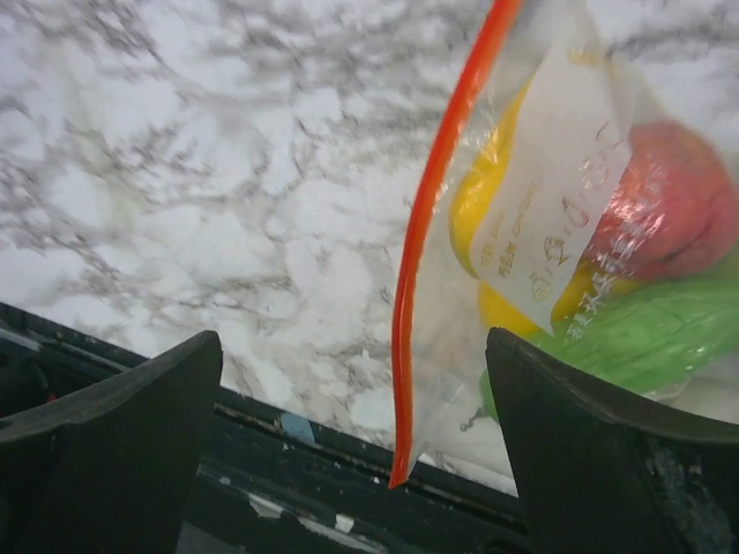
Operator: The white paper label at pixel x=570, y=150 length?
Robot: Roughly 10.7 centimeters at its longest.
Operator: What's the 3D distance the green toy vegetable at pixel x=650, y=337 to the white paper label at pixel x=570, y=150?
Robot: Best guess: 8.5 centimeters.
